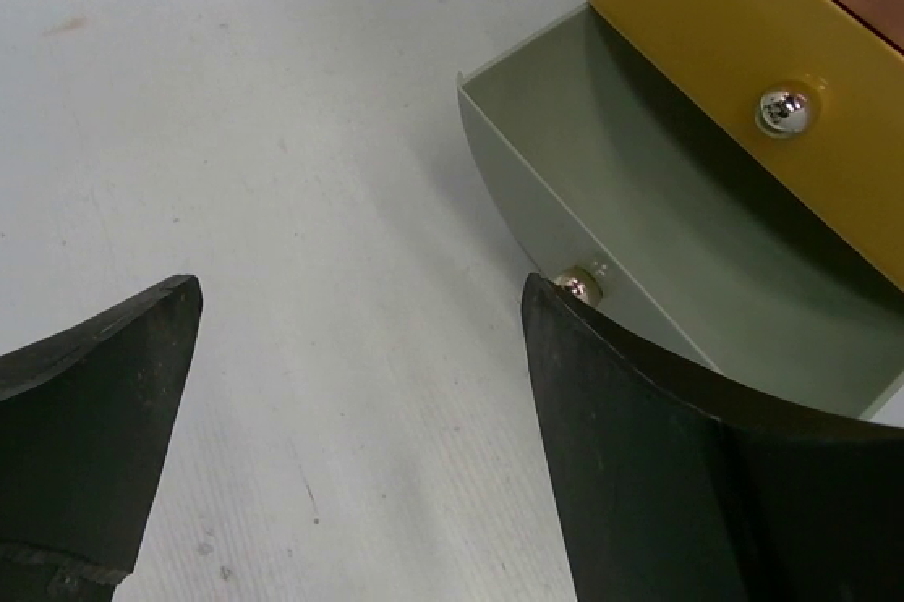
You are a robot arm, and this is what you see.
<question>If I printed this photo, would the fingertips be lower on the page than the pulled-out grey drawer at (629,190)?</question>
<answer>Yes.</answer>
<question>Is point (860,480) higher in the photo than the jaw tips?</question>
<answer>No.</answer>
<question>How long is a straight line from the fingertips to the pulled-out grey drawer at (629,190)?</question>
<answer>About 25.8 cm from the pulled-out grey drawer at (629,190).</answer>
